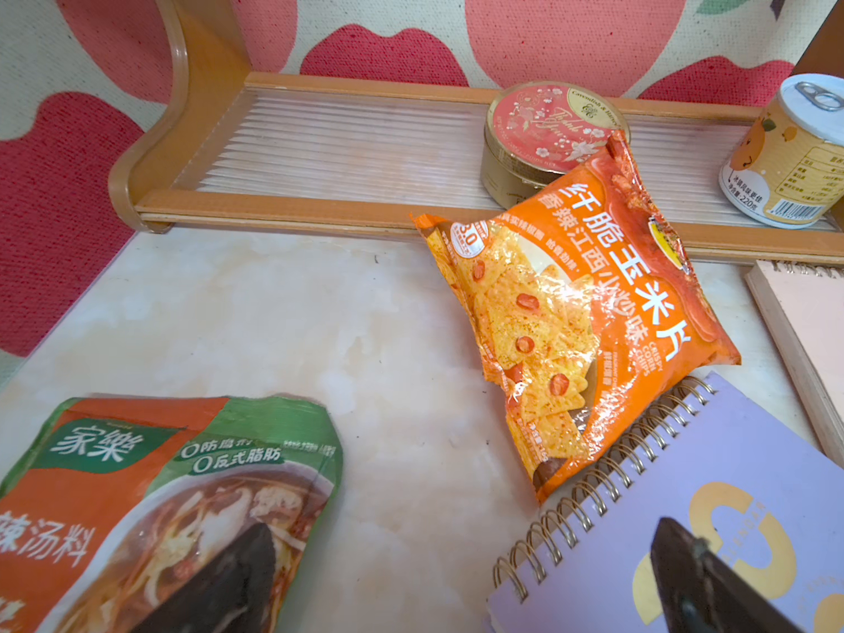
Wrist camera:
Question: Determine if the round tin at (828, 128) sits right or left of the orange snack packet in the picture.
Answer: right

Question: Answer down or up: on screen, which way is the orange snack packet from the round tin at (828, 128)?
Answer: down

Question: i'm wondering: would 26 centimetres forward leave the fingertips short of the round tin at (828, 128)? (Y/N)
Answer: N

